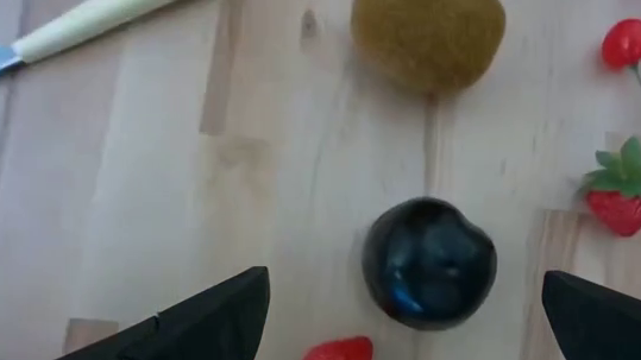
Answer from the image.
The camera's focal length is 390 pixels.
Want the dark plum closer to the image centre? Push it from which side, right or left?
right
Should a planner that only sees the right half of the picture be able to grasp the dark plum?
yes
